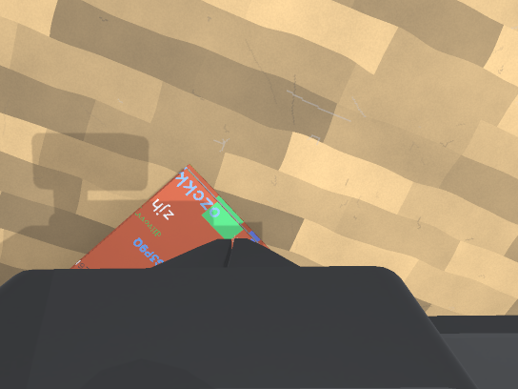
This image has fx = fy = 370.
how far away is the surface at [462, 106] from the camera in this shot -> 182 mm
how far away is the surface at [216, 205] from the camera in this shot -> 184 mm
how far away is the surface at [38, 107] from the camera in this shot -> 177 mm
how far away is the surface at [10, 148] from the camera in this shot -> 183 mm
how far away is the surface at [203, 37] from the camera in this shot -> 169 mm
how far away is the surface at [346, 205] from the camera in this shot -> 197 mm
